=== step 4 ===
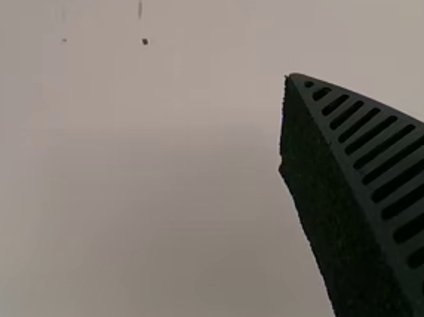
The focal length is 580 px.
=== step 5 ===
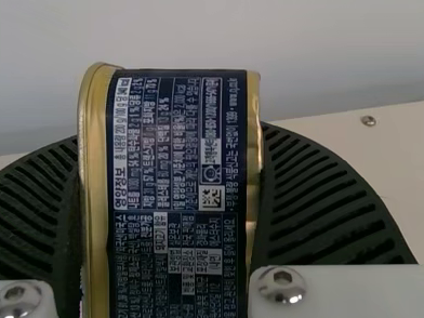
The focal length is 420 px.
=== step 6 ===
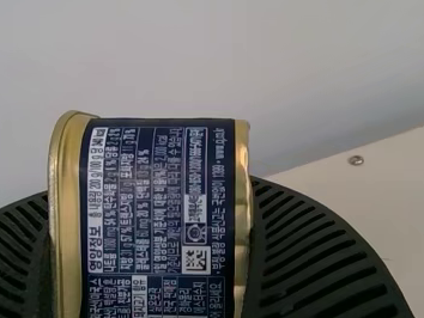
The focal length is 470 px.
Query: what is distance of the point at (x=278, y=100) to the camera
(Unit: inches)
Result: approx. 18.8 in
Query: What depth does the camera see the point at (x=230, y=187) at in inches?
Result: approx. 4.1 in
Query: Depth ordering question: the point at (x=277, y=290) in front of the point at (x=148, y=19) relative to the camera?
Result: yes
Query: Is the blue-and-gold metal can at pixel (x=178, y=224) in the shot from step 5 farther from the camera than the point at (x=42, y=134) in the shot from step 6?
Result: no
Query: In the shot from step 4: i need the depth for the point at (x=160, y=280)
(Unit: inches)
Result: approx. 12.1 in
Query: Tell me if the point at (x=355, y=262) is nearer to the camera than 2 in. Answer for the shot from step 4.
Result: no
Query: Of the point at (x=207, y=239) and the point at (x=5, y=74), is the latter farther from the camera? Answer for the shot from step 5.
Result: yes
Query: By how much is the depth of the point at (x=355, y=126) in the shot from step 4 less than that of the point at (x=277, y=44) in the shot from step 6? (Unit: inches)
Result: 12.9 in
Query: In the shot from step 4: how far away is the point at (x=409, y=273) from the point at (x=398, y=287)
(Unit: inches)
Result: approx. 0.1 in
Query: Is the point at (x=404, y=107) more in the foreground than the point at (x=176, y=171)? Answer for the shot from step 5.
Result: no
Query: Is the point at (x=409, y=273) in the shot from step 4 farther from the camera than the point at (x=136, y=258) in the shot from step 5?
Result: no
